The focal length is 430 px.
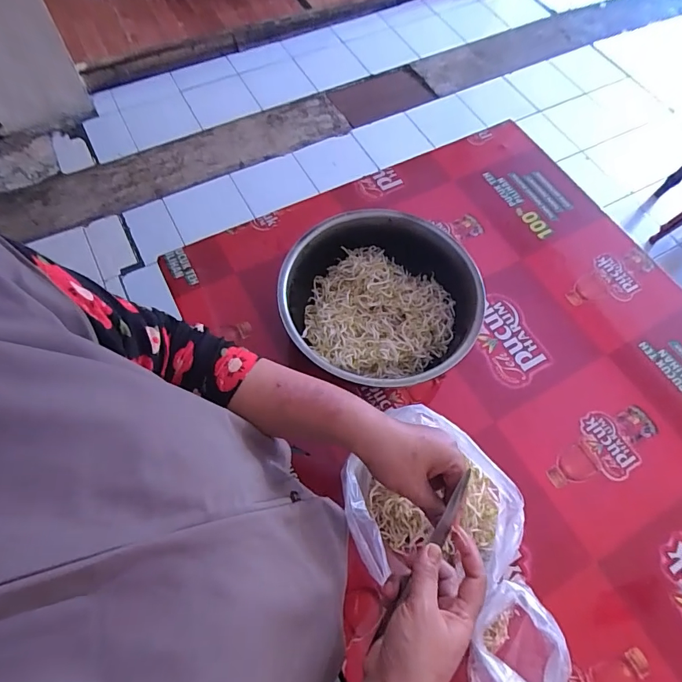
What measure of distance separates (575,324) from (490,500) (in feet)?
1.18

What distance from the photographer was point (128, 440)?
0.761ft

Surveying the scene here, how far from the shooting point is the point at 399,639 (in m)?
0.32

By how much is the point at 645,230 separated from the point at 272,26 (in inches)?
77.56

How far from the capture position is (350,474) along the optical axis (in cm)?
54.1

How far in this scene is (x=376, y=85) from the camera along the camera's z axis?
6.940 ft

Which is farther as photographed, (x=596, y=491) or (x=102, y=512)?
(x=596, y=491)

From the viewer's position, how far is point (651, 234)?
1.77m

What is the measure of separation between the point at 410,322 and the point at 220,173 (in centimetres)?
147.1

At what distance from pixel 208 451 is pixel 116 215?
172.0cm

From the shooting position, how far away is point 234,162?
71.71 inches

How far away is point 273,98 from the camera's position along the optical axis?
222.7cm

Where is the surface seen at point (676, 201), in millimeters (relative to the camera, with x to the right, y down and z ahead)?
(1372, -570, 1774)

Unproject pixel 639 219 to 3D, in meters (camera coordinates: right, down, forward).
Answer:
(1.249, -0.510, 1.814)

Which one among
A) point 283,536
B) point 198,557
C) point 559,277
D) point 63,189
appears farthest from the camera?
point 63,189

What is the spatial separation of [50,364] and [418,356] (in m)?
0.53

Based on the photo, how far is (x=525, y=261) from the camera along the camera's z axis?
795mm

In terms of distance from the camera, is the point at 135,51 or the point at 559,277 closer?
the point at 559,277

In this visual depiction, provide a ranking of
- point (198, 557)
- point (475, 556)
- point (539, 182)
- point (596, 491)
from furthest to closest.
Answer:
point (539, 182) > point (596, 491) > point (475, 556) > point (198, 557)

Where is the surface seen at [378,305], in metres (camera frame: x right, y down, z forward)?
(0.060, -0.056, 0.699)

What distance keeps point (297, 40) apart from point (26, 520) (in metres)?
2.56

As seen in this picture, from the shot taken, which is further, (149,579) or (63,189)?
(63,189)

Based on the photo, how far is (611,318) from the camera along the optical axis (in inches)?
29.51
